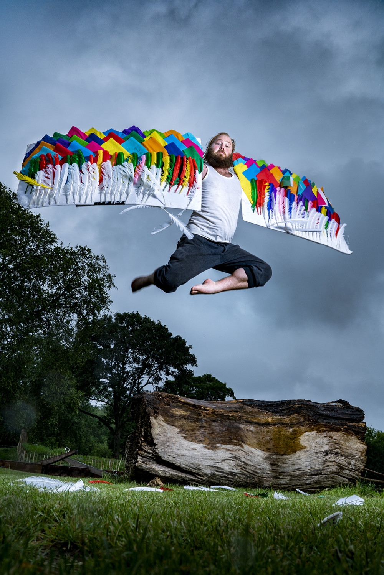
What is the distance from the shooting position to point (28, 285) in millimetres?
12188

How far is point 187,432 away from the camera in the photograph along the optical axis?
4.96 m

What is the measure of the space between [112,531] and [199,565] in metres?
0.44

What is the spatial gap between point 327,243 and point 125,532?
4.62m

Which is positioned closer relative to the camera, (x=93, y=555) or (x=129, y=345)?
(x=93, y=555)

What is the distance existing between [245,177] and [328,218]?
54.9 inches

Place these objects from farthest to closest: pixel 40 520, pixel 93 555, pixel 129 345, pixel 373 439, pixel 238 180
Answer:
pixel 129 345
pixel 373 439
pixel 238 180
pixel 40 520
pixel 93 555

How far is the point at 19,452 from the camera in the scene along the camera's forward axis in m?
14.1

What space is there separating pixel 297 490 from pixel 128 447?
2535 mm

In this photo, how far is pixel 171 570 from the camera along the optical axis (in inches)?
33.5

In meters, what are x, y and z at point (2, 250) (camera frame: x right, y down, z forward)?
(-5.66, -1.11, 10.71)

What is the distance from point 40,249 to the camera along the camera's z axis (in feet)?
40.8

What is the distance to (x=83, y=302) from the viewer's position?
44.2ft

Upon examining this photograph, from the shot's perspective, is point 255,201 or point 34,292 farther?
point 34,292

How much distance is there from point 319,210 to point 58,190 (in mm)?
3420

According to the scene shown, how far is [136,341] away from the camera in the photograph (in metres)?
16.4

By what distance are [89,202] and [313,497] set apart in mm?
4018

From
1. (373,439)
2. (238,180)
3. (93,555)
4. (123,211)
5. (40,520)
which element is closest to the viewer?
(93,555)

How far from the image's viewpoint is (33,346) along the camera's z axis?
1182cm

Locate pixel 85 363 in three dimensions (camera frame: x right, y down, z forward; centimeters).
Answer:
(-499, 354, 1683)

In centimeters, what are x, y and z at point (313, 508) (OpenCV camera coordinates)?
(73, 133, 216)

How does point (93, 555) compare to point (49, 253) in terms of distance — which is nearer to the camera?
point (93, 555)

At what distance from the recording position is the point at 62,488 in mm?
2752
